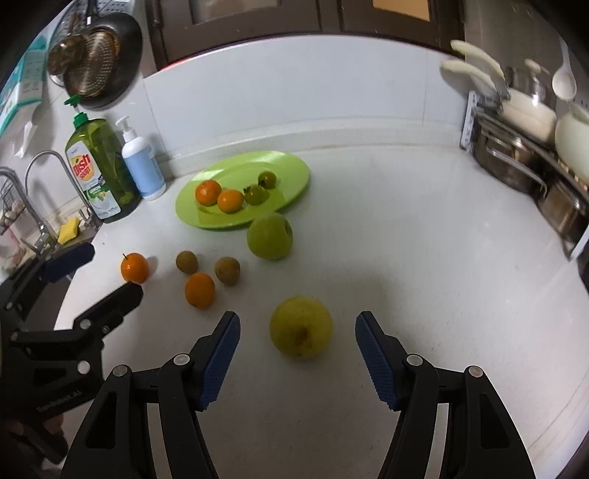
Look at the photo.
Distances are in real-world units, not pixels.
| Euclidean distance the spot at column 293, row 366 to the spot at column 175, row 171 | 46.4 cm |
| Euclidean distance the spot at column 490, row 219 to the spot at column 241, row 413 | 40.8 cm |
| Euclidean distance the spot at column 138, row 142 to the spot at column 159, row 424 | 43.2 cm |
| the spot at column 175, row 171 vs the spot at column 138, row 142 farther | the spot at column 175, row 171 |
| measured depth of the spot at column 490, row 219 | 25.8 cm |
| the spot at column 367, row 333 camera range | 9.5 cm |
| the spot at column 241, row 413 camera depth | 14.4 cm |
